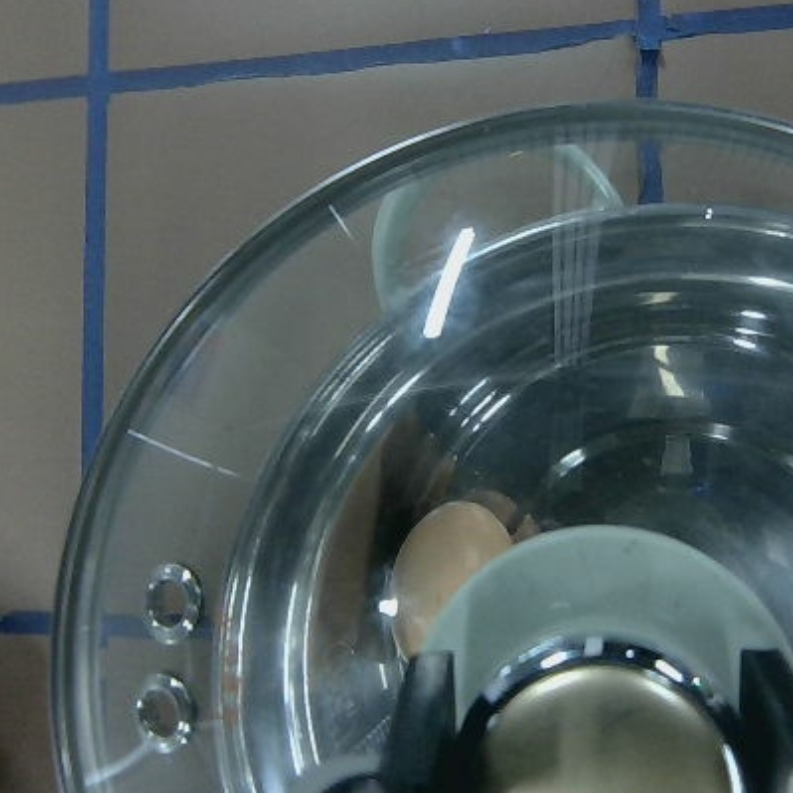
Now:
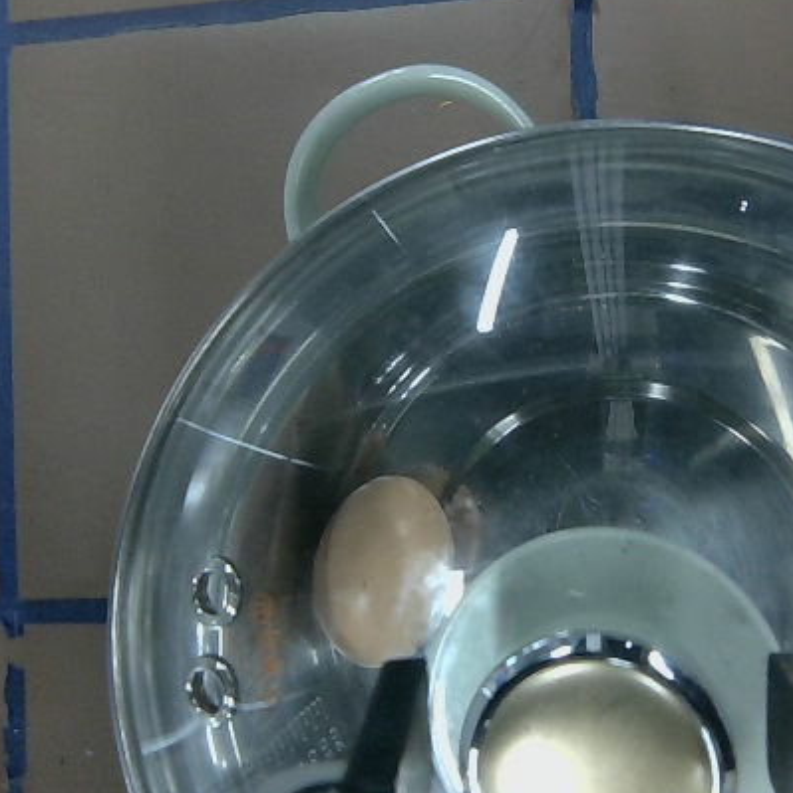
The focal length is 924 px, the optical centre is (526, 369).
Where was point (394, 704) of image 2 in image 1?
on the gripper
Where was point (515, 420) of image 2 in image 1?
[580, 455]
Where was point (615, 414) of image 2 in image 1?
[670, 450]
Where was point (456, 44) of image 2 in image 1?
[526, 95]
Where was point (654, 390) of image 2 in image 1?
[717, 430]
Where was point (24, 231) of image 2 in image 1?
[118, 266]
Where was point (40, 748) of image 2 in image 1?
hidden
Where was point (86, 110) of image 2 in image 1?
[178, 154]
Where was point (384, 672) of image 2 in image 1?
on the gripper
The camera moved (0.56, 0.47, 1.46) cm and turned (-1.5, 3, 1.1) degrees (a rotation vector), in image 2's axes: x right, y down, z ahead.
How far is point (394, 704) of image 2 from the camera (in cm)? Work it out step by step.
Same point in image 1: it moves with the camera, so can't triangulate
Estimated depth ≈ 13.3 cm
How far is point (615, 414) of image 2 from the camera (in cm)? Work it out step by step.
Same point in image 1: (670, 450)
Lens distortion: small
Without the rotation = (670, 450) rotated by (1.5, -3, -1.1) degrees = (622, 423)
Parallax in y = 423 - 414 = 9 px, too small to triangulate
Estimated depth ≈ 29.6 cm
